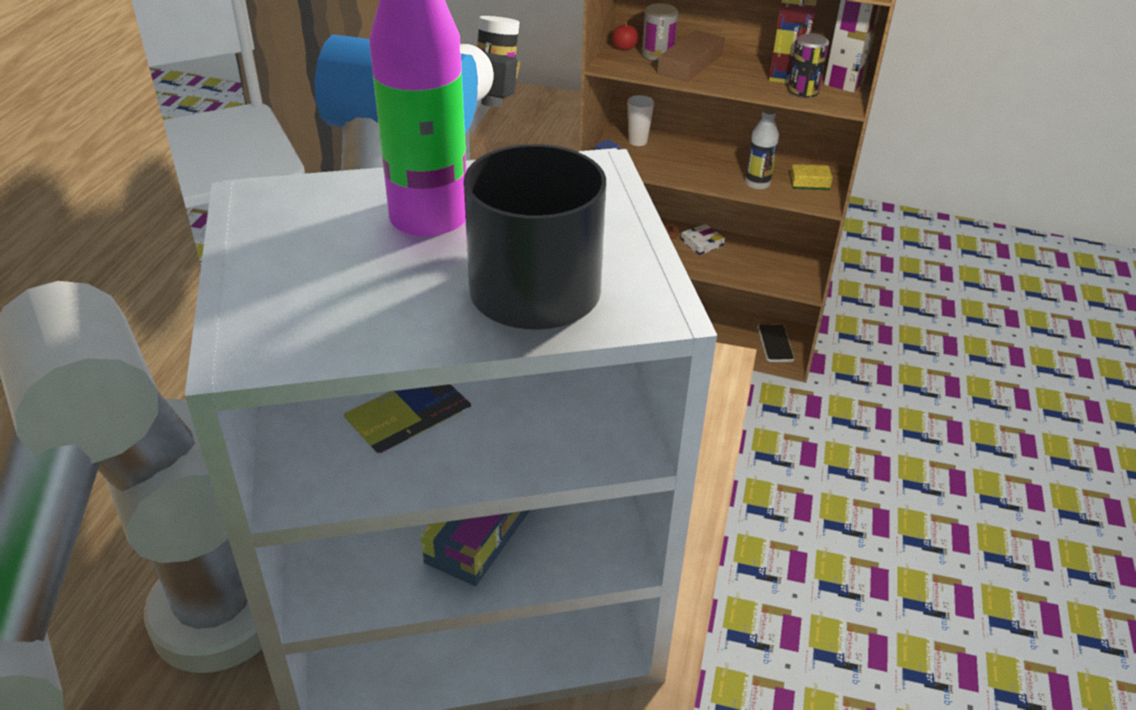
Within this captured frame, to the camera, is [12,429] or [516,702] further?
[516,702]

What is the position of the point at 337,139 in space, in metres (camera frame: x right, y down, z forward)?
(-0.681, -0.636, 3.000)

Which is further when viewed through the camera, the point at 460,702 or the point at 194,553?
the point at 460,702

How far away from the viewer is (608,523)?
882mm

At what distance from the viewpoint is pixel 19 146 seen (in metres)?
1.077

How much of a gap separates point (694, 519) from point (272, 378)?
576 millimetres

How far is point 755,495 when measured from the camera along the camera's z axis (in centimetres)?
231.5

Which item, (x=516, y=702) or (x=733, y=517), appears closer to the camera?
(x=516, y=702)

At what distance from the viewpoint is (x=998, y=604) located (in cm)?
210.0

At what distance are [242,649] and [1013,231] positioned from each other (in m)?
2.890

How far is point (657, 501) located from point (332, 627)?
0.900ft

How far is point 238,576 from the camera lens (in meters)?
0.917

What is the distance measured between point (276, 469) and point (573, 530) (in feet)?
0.864

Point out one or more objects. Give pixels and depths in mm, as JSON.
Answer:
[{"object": "card", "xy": [405, 414], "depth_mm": 790}]

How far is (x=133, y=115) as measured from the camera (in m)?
1.253

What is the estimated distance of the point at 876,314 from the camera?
9.308 ft

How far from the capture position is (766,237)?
265.8 cm

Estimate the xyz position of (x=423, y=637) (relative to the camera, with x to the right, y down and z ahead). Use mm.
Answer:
(-134, 262, 942)
